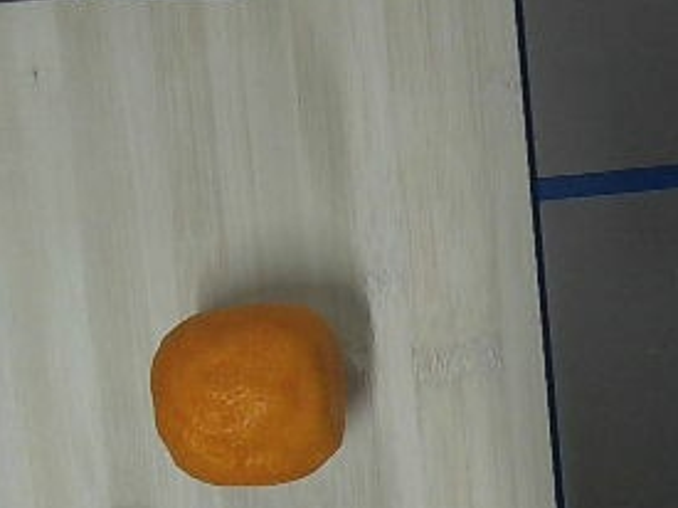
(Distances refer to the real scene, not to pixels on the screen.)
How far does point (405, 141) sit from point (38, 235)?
16.0 centimetres

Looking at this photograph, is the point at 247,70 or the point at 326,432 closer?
the point at 326,432

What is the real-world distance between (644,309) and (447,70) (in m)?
0.13

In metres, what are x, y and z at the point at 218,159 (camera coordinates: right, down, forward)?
(-0.050, -0.039, 0.488)

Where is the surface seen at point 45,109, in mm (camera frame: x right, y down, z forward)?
(-121, -60, 497)

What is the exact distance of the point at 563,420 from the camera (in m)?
0.48

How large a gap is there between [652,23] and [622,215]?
81 millimetres

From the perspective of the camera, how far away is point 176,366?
0.43 meters

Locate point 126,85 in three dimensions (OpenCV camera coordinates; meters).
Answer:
(-0.087, -0.070, 0.492)

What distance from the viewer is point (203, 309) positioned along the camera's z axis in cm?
49.2

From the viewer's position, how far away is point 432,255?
1.571ft

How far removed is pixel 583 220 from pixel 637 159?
0.04 meters

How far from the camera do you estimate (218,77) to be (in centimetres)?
48.6

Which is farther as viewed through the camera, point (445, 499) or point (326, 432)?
point (445, 499)

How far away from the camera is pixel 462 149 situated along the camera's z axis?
0.47 meters

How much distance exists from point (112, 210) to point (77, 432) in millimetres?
96

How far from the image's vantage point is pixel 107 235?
496 mm

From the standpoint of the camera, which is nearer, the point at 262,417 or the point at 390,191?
the point at 262,417

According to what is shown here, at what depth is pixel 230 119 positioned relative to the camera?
48.6cm

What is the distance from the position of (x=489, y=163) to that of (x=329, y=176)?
6.7 centimetres

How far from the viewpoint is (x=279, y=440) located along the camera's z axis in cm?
42.4
